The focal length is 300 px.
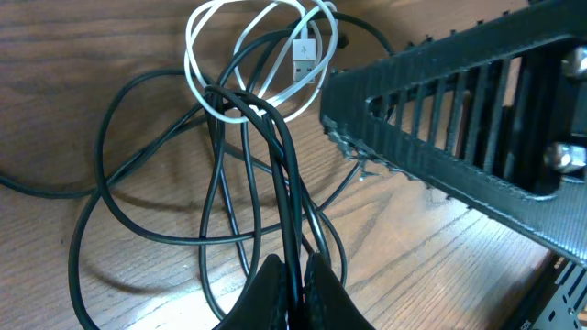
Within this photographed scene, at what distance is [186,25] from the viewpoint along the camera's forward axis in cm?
23.3

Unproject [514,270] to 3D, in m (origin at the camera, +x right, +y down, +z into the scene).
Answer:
(0.271, 0.132, 0.367)

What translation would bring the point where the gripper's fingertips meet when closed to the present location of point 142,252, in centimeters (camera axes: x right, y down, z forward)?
(-10.2, 2.5, 10.2)

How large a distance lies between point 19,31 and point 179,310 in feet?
0.678

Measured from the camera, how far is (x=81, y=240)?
7.09 inches

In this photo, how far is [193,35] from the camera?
0.753 feet

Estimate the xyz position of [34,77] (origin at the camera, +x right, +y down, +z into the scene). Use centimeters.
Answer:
(-16.5, -5.5, 18.6)

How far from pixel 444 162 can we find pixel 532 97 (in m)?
0.028

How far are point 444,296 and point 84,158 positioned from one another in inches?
13.63

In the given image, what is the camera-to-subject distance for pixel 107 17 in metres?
0.209

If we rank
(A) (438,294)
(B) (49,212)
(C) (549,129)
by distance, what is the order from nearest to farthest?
(C) (549,129) → (B) (49,212) → (A) (438,294)

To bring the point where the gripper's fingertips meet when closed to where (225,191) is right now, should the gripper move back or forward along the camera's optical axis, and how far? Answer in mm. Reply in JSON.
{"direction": "forward", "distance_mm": 126}

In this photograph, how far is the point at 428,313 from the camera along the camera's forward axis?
297 mm

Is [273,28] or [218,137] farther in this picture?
[273,28]

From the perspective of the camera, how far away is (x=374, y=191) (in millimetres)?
290

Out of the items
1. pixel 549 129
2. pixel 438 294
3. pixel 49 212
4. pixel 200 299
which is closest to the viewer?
pixel 549 129

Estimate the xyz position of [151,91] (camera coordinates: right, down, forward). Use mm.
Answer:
(-105, -54, 215)

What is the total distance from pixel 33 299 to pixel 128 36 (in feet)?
0.586

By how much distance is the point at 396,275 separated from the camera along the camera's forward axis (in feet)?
0.940

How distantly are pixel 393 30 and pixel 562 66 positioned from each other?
0.981 ft

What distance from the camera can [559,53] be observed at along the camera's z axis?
7.0 cm

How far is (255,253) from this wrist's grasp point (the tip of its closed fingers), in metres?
0.133

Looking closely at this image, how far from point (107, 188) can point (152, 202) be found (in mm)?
29

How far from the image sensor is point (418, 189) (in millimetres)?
317

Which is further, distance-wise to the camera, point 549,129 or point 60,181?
point 60,181

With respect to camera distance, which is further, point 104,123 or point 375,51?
point 375,51

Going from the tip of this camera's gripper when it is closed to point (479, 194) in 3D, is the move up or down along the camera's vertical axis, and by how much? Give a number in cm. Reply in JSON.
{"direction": "up", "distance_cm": 2.6}
